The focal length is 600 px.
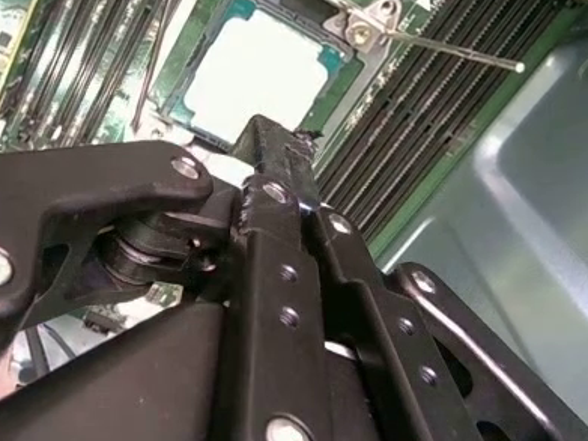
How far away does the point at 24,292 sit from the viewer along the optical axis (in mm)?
65

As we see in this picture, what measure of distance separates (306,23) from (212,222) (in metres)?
0.124

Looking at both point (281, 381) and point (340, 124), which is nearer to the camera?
point (281, 381)

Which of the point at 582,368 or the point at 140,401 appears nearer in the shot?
the point at 140,401

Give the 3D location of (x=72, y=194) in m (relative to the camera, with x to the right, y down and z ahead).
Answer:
(-0.032, -0.004, 0.084)

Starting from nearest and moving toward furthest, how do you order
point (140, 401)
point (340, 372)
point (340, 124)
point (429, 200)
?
point (140, 401), point (340, 372), point (340, 124), point (429, 200)

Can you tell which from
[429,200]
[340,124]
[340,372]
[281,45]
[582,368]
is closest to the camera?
[340,372]

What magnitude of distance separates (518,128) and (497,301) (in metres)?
0.073

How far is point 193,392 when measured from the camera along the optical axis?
0.071 m

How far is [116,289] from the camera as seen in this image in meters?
0.104

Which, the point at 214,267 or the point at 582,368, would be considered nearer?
the point at 214,267

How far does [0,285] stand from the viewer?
0.063 m

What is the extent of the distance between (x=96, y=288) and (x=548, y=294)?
5.53 inches

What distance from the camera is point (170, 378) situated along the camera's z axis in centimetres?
7.0

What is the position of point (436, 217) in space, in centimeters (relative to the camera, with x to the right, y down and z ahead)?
(5.8, -0.2, 25.2)

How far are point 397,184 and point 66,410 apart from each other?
20.7cm

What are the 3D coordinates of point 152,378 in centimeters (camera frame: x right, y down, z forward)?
(-1.6, 1.8, 6.9)

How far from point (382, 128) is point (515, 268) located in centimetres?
7.2

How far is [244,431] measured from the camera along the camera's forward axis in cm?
6.1

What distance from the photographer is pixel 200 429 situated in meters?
0.066

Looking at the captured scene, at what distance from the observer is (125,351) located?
0.071 metres

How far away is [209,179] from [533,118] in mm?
163

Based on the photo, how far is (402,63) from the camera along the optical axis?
22.3cm
